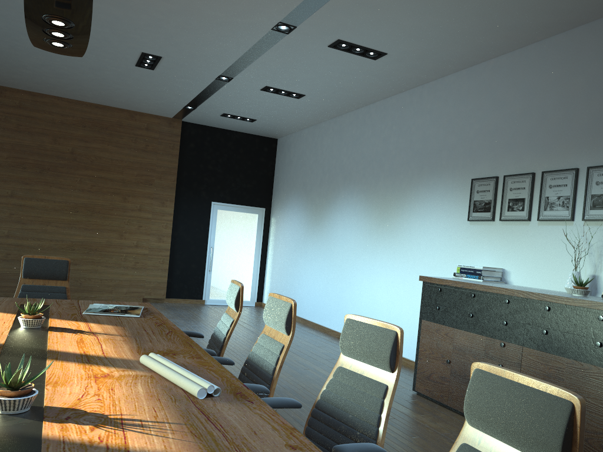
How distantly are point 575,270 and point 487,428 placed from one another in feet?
12.1

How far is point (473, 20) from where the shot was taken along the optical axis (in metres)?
4.95

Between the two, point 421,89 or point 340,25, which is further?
point 421,89

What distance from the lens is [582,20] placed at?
4.75m

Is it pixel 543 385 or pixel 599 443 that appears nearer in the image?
pixel 543 385

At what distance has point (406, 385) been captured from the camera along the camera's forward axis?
574 cm

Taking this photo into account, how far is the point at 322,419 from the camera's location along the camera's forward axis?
8.10 feet

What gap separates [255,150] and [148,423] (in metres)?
9.93

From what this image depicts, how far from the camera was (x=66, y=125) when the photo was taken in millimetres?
9577

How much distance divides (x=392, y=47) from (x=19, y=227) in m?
7.25

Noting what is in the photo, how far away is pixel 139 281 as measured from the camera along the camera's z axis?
10267 millimetres

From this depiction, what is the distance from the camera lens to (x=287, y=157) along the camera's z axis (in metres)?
10.9

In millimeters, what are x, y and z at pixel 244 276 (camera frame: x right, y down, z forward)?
(-1234, 570, 11325)

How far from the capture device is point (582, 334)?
12.5 ft

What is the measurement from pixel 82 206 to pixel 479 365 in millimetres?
9431

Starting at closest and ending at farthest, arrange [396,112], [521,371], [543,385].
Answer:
[543,385]
[521,371]
[396,112]

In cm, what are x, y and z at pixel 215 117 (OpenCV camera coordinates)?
(-165, -254, 998)

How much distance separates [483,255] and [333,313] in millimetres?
3380

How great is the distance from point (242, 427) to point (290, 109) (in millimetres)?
7719

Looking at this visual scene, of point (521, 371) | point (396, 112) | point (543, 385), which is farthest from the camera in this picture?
point (396, 112)

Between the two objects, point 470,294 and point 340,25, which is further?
point 340,25

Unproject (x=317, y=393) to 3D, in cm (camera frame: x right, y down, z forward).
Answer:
(15, 141, 511)

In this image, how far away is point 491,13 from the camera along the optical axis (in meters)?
4.78
